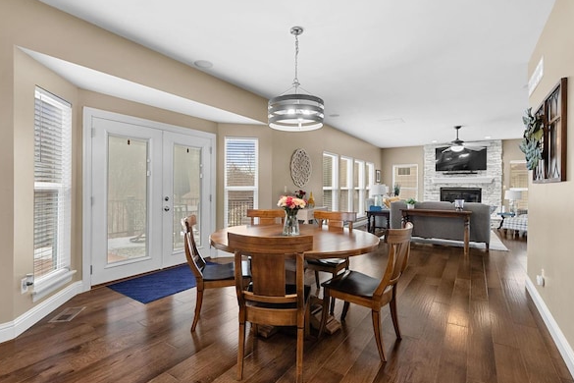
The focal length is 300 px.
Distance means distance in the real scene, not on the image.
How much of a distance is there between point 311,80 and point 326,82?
223mm

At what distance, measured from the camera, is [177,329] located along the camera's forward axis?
2.44 metres

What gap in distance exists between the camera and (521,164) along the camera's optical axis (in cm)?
893

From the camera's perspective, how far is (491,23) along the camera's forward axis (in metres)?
2.66

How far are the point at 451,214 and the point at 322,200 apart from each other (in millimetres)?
2635

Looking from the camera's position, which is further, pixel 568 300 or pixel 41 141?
pixel 41 141

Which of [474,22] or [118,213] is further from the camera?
[118,213]

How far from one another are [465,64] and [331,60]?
5.35 feet

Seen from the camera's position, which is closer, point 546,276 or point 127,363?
point 127,363

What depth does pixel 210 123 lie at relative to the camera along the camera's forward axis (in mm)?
4691

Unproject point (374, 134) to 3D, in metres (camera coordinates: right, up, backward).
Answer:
(2.37, 1.56, -8.07)

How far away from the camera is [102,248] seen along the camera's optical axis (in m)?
3.49

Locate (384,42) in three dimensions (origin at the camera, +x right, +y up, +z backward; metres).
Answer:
(0.98, 1.50, -2.99)

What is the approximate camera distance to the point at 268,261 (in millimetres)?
1759

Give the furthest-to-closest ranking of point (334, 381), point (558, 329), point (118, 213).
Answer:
1. point (118, 213)
2. point (558, 329)
3. point (334, 381)

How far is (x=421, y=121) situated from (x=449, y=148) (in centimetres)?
297

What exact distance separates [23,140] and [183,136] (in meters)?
2.04

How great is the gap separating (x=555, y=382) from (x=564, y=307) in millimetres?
574

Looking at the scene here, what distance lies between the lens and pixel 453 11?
97.4 inches

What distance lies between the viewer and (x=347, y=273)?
2508 mm

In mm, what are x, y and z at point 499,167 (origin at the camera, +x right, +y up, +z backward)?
(6441, 728, -9032)

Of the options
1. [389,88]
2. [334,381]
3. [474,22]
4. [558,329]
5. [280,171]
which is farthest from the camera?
[280,171]

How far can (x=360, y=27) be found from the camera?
271 cm
